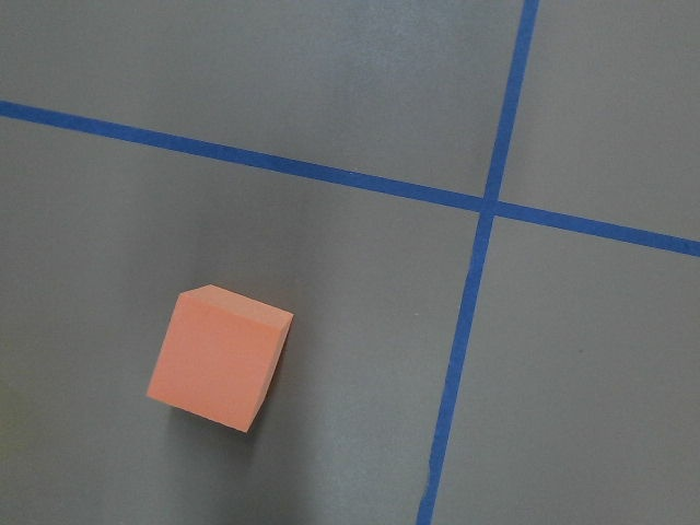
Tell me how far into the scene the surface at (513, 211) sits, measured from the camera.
It's 342 millimetres away.
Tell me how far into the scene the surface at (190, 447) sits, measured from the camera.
It's 347 millimetres away.
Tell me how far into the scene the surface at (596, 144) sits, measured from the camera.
It's 341 millimetres away.
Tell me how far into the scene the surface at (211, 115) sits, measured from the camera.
It's 340 millimetres away.
